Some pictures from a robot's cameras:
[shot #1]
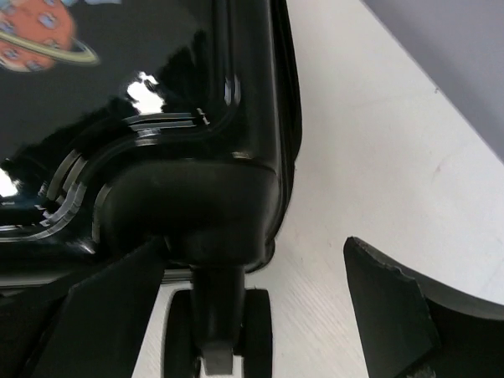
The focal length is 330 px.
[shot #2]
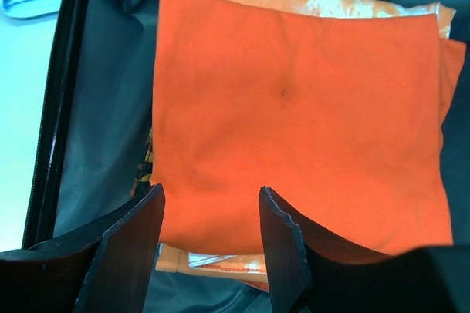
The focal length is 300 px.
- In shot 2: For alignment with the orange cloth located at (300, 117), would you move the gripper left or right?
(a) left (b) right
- b
